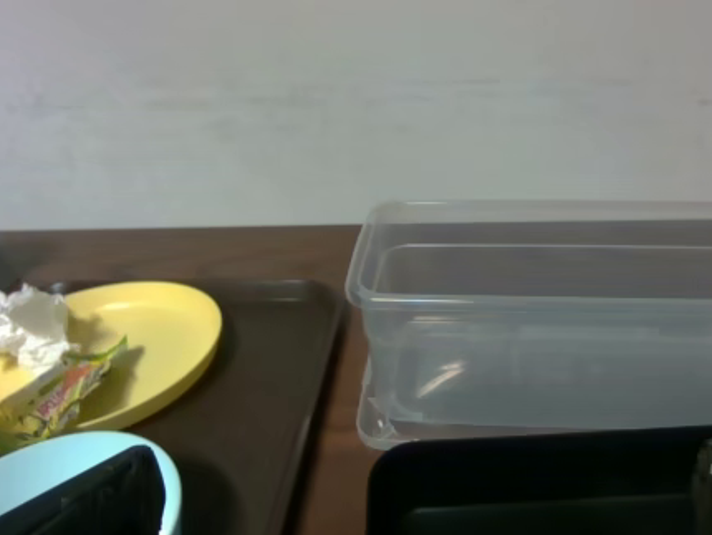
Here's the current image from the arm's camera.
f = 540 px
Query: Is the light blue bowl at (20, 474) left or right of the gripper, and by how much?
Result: Left: 19.1 centimeters
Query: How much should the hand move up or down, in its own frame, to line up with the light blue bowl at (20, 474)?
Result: Down: 11.4 centimeters
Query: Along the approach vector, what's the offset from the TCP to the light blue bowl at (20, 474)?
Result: 12.4 centimeters
